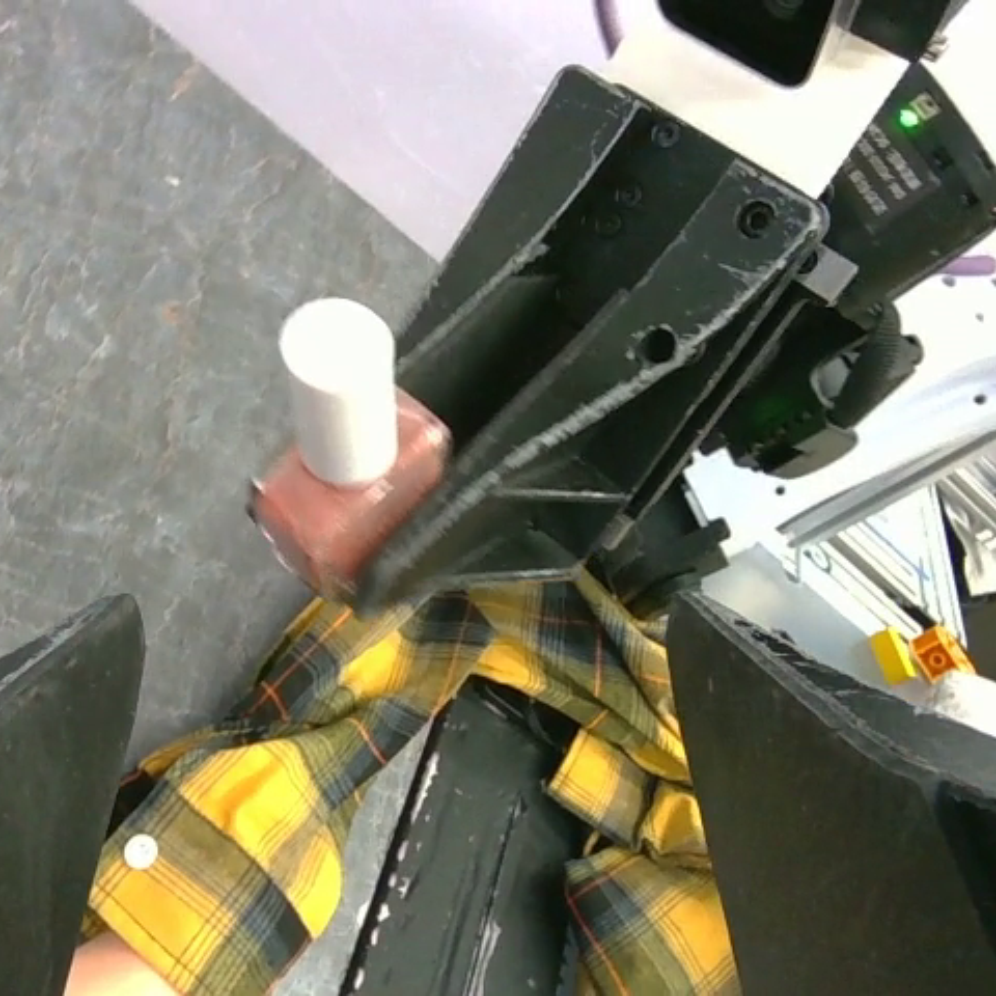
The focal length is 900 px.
Operator: Would a person facing the camera need to reach to their right to get the white cap @ [339, 343]?
Robot: Yes
Operator: Would a gripper entering from the left border of the photo reach the white cap @ [339, 343] sooner than one entering from the right border?
Robot: Yes
